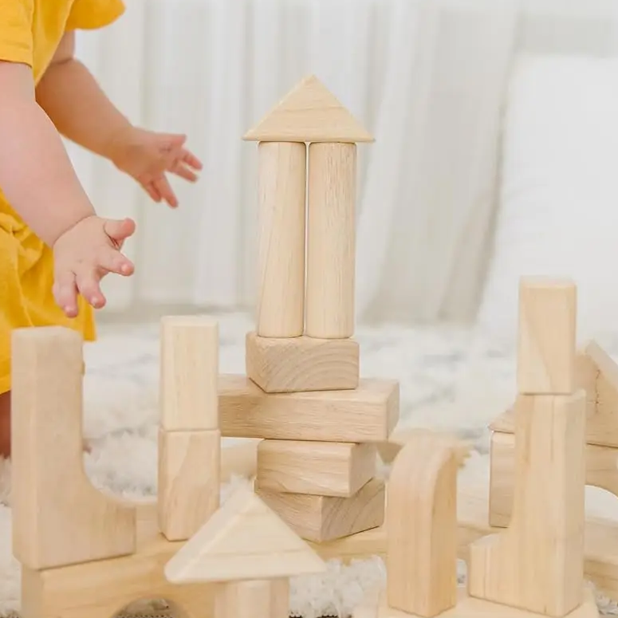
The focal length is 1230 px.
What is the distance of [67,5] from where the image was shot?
1113 mm

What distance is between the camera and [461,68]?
1.67 metres

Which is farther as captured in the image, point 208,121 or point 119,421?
point 208,121

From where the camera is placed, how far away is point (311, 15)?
5.26 feet

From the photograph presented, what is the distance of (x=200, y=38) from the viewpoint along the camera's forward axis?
62.3 inches

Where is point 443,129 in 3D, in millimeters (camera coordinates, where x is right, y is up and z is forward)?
(183, 245, 1678)

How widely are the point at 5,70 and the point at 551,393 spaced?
487mm

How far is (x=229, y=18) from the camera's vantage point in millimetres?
1556

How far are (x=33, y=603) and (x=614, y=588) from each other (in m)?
0.34

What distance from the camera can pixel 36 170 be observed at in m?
0.86

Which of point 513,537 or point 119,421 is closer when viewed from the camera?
point 513,537

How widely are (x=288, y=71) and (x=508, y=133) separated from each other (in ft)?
0.98

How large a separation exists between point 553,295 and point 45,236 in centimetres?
38

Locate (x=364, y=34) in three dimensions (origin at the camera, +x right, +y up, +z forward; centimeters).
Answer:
(7, 36, 161)

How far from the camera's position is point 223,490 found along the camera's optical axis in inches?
34.6

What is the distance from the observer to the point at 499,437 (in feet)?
2.58

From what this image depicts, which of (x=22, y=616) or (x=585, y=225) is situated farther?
(x=585, y=225)

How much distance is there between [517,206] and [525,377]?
0.96 m

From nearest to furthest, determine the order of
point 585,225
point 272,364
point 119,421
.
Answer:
point 272,364
point 119,421
point 585,225

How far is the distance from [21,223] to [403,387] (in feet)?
1.36

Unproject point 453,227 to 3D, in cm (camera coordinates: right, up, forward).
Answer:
(20, 11, 169)

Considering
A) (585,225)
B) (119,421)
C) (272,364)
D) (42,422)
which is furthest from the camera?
(585,225)

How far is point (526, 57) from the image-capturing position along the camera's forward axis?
1.65 metres
